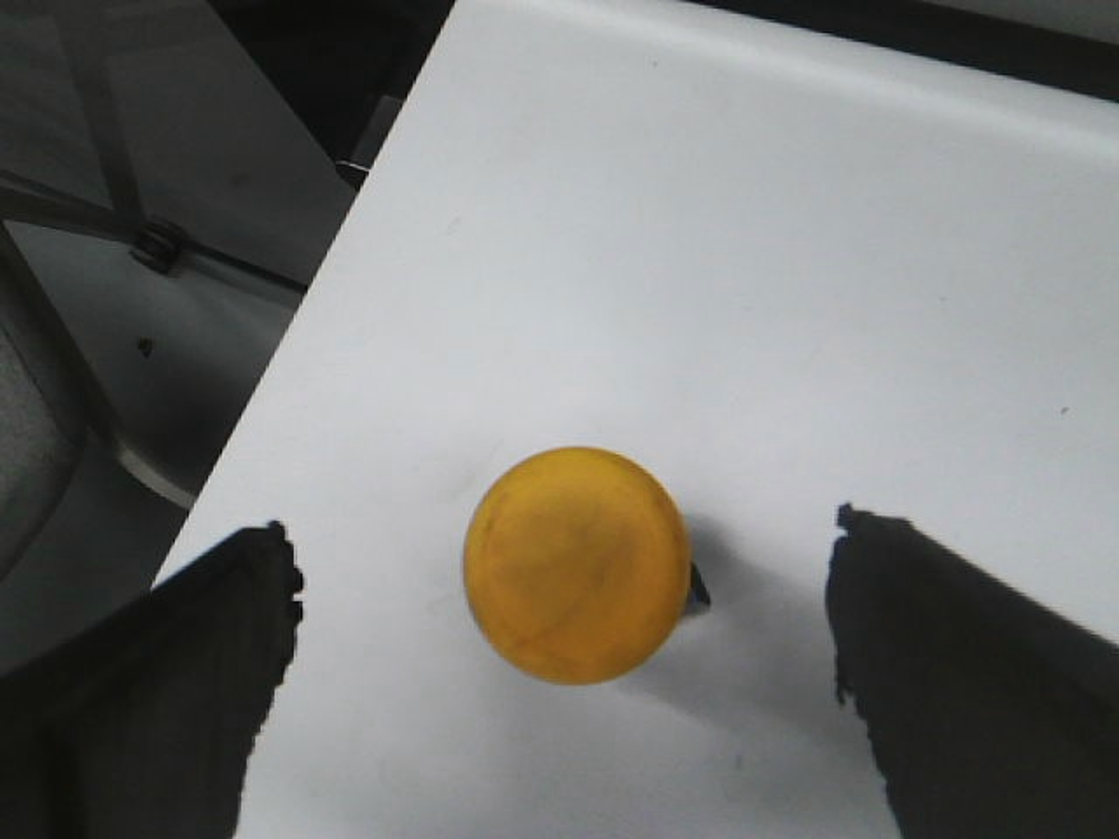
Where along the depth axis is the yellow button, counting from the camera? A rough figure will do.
14 centimeters
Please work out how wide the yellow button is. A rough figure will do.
4 centimeters
